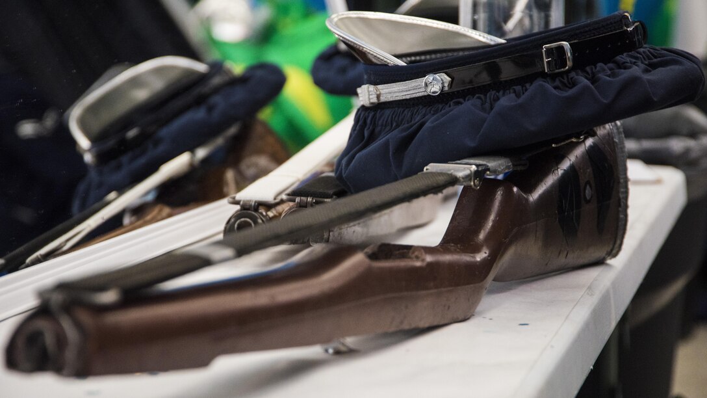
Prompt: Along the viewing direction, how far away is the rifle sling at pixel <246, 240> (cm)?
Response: 77.0

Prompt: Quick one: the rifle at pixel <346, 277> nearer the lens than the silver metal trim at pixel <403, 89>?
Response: yes

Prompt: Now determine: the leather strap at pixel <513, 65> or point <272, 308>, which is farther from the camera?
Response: leather strap at pixel <513, 65>

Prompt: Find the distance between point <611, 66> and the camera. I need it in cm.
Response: 96.3

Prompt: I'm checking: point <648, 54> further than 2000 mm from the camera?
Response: no

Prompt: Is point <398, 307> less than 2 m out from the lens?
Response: yes

